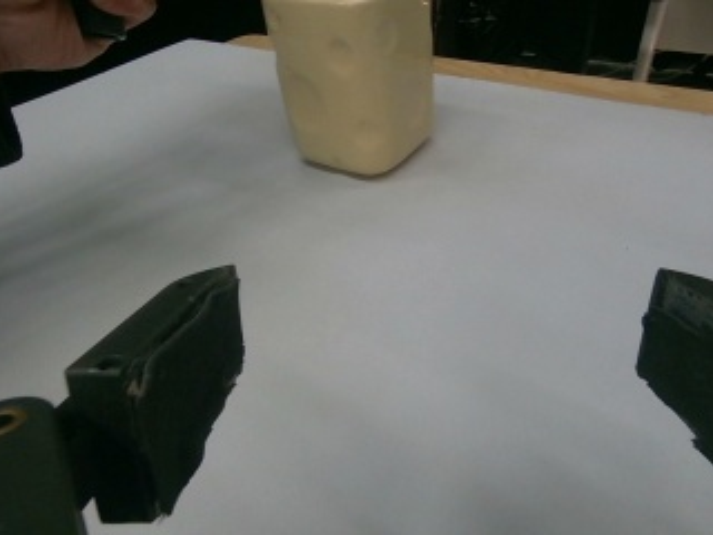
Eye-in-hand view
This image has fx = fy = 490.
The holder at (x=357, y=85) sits 27.7 cm from the camera.
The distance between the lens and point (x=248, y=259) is 27.8 cm.
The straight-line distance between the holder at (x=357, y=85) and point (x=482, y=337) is 16.0 cm.
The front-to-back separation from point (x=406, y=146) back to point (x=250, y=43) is 31.3 cm.
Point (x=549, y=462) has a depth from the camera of 16.6 cm.
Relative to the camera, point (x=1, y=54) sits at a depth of 24.0 cm.
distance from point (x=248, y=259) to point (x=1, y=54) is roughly 14.9 cm
